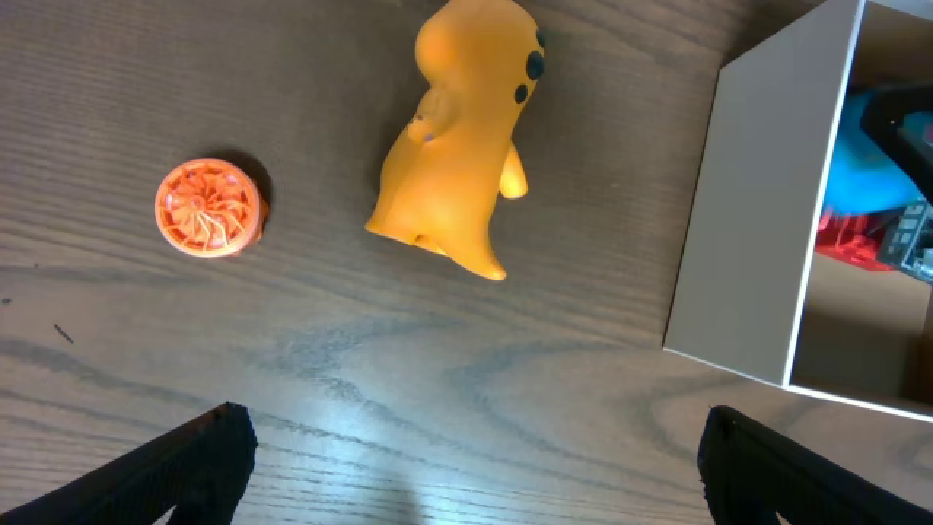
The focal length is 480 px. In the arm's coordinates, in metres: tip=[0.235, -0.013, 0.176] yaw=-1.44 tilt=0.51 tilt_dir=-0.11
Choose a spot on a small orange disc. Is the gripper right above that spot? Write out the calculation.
Small orange disc: pixel (212, 210)
Going straight down, the gripper lands at: (426, 329)
Error right in the picture ~ -0.113 m
Error up in the picture ~ 0.064 m
Picture right, in the arm's axes = (cos(yaw), sin(yaw)) = (cos(-1.44), sin(-1.44)) = (0.130, -0.991)
Picture up, in the arm's axes = (-sin(yaw), cos(yaw)) = (0.991, 0.130)
Move = error right * picture right + error up * picture up = -0.113 * (0.130, -0.991) + 0.064 * (0.991, 0.130) = (0.049, 0.120) m
New position = tip + move = (0.235, -0.013) + (0.049, 0.120) = (0.284, 0.107) m
Length of the move = sqrt(0.049**2 + 0.120**2) = 0.130 m
Lined up (within 0.02 m)? 0.130 >= 0.02, so no
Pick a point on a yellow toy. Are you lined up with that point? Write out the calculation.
Yellow toy: pixel (452, 166)
Going straight down, the gripper lands at: (426, 329)
Error right in the picture ~ 0.009 m
Error up in the picture ~ 0.082 m
Picture right, in the arm's axes = (cos(yaw), sin(yaw)) = (cos(-1.44), sin(-1.44)) = (0.130, -0.991)
Picture up, in the arm's axes = (-sin(yaw), cos(yaw)) = (0.991, 0.130)
Move = error right * picture right + error up * picture up = 0.009 * (0.130, -0.991) + 0.082 * (0.991, 0.130) = (0.082, 0.002) m
New position = tip + move = (0.235, -0.013) + (0.082, 0.002) = (0.317, -0.011) m
Length of the move = sqrt(0.082**2 + 0.002**2) = 0.082 m
Lined up (within 0.02 m)? 0.082 >= 0.02, so no
